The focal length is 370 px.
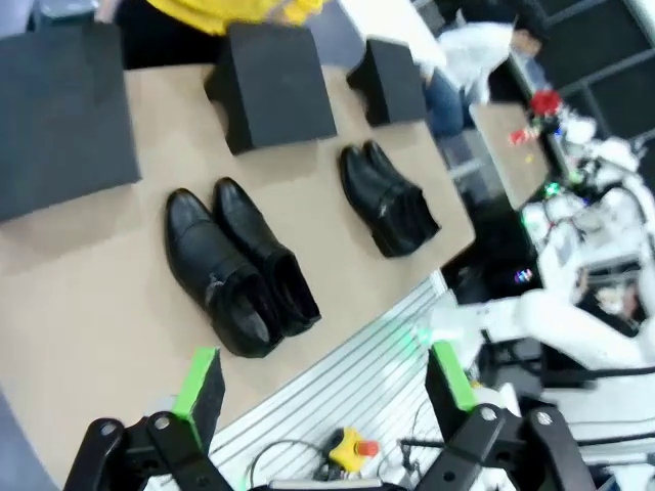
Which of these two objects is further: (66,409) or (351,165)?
(351,165)

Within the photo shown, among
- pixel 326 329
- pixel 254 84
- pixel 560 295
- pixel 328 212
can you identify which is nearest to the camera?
pixel 254 84

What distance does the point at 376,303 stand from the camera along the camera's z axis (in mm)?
753

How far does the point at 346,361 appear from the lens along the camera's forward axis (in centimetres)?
84.4

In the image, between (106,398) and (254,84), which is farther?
(254,84)

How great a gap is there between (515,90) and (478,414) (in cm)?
522.6

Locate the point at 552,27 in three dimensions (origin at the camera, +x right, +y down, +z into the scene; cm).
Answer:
(293.2, -291.4, 354.0)

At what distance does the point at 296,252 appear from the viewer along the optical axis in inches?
25.97

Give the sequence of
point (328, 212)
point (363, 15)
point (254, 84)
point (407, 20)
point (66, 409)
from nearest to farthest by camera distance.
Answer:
point (66, 409) → point (254, 84) → point (328, 212) → point (363, 15) → point (407, 20)

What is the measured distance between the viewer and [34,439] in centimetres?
31.8

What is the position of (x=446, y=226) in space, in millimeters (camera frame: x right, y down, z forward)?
(342, -70, 1018)

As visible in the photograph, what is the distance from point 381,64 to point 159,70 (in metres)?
0.543

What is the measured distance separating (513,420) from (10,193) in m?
0.504

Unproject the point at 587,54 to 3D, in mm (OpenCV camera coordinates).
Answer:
(3282, -2467, 3339)

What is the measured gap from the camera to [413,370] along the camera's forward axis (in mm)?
974

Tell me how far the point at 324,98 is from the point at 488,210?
5.218 feet

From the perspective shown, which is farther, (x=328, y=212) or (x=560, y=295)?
(x=560, y=295)

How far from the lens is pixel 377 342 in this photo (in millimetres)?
916

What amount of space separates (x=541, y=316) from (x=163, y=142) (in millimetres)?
849

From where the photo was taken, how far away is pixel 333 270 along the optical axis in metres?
0.704

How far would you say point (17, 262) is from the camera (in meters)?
0.363

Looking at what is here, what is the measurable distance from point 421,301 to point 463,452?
40.11 inches

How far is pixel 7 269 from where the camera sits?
1.153 feet
